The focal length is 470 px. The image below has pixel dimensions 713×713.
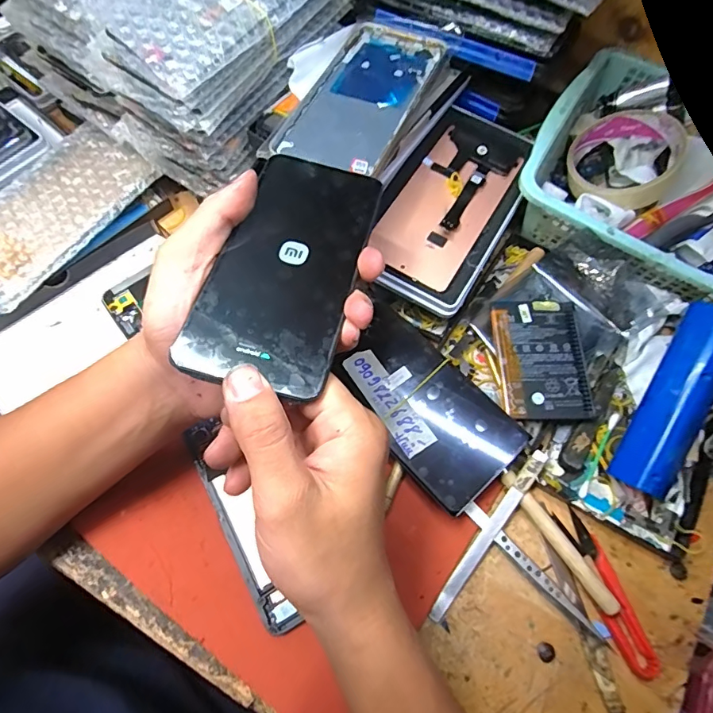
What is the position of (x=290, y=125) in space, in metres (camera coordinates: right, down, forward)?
(-0.047, -0.164, 0.329)

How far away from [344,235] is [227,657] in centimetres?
26.5

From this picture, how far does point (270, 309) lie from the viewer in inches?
9.30

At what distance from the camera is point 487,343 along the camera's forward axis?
0.358 metres

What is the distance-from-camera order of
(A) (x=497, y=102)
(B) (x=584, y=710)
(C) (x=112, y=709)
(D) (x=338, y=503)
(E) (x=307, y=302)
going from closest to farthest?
(D) (x=338, y=503), (E) (x=307, y=302), (B) (x=584, y=710), (C) (x=112, y=709), (A) (x=497, y=102)

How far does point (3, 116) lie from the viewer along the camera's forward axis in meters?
0.441

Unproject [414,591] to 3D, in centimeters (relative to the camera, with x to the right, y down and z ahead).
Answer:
(3.7, 15.2, 30.1)

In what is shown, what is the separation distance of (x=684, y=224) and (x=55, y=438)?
1.486ft

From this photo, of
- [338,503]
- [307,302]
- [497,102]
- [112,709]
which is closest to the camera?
[338,503]

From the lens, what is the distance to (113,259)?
0.384m

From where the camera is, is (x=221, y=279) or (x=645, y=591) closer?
(x=221, y=279)

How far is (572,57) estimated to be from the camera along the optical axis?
410 millimetres

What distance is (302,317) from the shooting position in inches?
9.32

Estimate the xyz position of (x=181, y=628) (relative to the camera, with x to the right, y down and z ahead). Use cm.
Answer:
(-11.0, 17.0, 29.1)

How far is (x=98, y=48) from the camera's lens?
1.010 ft

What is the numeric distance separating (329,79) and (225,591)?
36.9 centimetres

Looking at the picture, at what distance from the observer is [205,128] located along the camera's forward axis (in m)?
0.313

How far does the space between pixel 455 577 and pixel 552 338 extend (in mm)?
183

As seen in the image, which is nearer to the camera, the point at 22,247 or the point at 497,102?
the point at 22,247

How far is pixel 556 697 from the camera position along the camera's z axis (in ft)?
0.935

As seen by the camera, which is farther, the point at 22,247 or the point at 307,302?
the point at 22,247

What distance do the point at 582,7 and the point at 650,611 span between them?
1.301 ft

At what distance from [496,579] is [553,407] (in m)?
0.123
